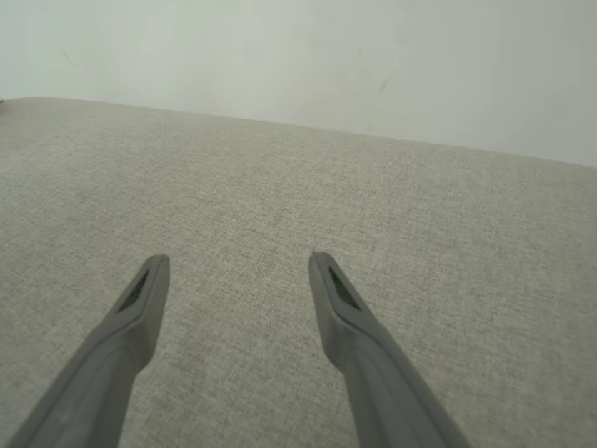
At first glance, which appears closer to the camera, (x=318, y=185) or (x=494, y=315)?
(x=494, y=315)

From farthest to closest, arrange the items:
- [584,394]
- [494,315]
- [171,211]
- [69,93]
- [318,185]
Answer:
[69,93] → [318,185] → [171,211] → [494,315] → [584,394]

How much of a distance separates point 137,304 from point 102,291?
0.206 ft

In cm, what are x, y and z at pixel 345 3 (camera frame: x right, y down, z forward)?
(5.1, -25.0, 42.7)

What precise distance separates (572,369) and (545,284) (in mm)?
39

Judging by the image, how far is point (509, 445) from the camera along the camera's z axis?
9.4cm

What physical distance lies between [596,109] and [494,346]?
1.278ft

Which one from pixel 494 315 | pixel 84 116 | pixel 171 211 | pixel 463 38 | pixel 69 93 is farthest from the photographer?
pixel 69 93

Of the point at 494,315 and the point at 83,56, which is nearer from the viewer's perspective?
the point at 494,315

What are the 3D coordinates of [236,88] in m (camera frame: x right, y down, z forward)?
(-0.092, -0.198, 0.527)

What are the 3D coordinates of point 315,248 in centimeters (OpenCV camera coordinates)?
(0.7, 1.1, 16.1)

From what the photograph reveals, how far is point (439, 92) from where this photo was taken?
43.7cm

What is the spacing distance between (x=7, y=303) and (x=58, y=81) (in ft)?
2.333

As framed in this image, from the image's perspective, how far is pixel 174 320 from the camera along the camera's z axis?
12.4cm

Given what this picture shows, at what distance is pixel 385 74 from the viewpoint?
448mm

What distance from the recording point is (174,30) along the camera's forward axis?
1.700 ft

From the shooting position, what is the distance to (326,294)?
0.310 ft

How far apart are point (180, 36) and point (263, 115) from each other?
0.549 feet

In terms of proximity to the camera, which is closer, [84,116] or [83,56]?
[84,116]

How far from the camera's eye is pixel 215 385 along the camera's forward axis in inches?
4.10

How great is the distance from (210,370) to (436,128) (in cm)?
42.9

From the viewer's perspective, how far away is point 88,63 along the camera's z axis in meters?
0.610

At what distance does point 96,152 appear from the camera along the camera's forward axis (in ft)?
0.817
